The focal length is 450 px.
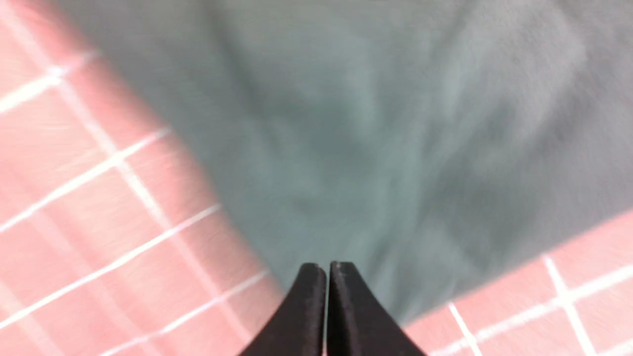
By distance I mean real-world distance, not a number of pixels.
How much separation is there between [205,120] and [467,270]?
0.414ft

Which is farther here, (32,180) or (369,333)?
(32,180)

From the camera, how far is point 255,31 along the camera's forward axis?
0.16 m

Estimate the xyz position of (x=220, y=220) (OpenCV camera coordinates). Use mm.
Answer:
(-42, 16, 189)

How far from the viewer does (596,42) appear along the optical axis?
0.15 meters

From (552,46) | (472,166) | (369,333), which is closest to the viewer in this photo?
(369,333)

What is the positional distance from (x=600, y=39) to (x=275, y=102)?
11.6cm

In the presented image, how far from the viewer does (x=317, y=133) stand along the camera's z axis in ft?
0.57

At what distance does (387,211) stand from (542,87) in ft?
0.24

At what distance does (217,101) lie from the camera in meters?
0.17

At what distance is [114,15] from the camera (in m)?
0.16

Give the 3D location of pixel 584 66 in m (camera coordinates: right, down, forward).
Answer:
(0.094, -0.042, 0.158)

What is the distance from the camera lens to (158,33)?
16.1cm

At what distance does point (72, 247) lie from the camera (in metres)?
0.20

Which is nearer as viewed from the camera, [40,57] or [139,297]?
[40,57]

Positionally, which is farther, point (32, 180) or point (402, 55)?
point (32, 180)

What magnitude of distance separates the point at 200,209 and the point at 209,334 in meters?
0.06

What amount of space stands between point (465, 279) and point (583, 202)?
5.6 centimetres

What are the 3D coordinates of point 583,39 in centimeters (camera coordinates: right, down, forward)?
(9.2, -5.0, 15.5)

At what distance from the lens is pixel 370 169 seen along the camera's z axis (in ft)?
0.59

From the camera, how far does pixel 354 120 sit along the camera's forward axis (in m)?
0.17

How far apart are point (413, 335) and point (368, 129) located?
99 mm

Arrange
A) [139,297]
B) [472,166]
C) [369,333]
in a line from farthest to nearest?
1. [139,297]
2. [472,166]
3. [369,333]
